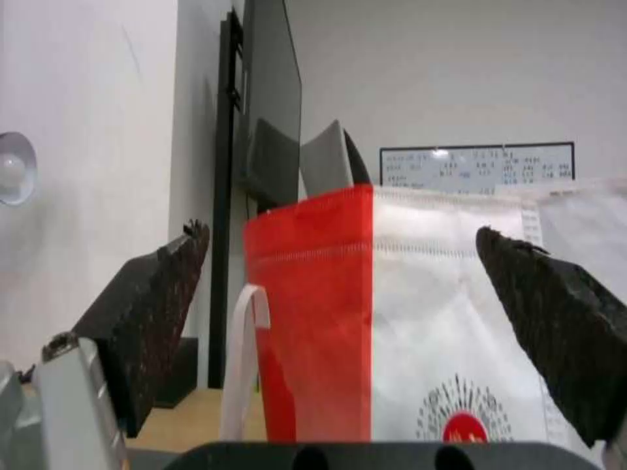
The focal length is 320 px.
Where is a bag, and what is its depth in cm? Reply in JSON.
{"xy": [384, 338], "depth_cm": 16.7}
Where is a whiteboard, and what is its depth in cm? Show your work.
Pixel: (462, 170)
Endpoints: (380, 172), (574, 166)
Apparent size = √((574 − 380)² + (172 − 166)²) = 194 px
Physical size ≈ 159.6 cm
Depth = focal length × physical size / apparent size = 320 × 159.6 / 194 = 263.3 cm
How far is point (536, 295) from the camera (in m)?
0.09
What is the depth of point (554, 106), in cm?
272.5
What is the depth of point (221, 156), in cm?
96.6
